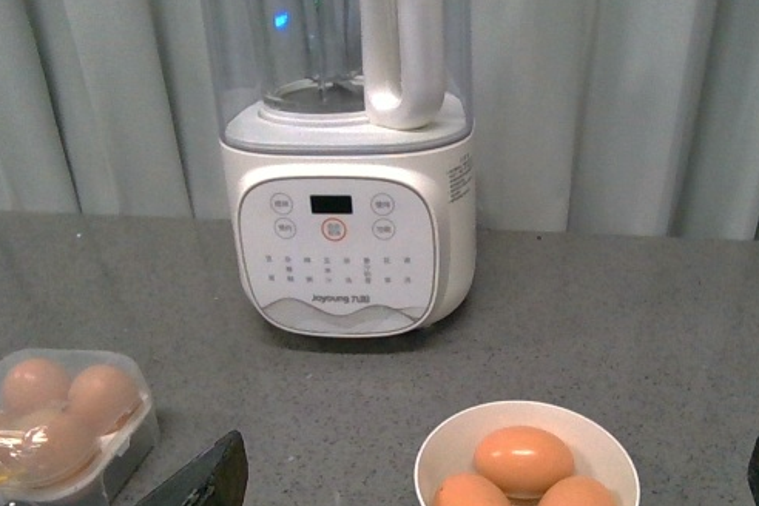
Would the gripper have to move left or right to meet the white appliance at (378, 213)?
My answer: left.
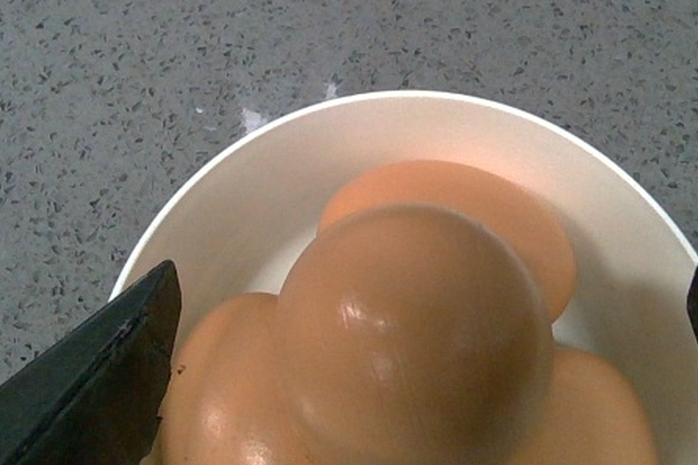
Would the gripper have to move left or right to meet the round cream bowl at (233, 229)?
My answer: left.
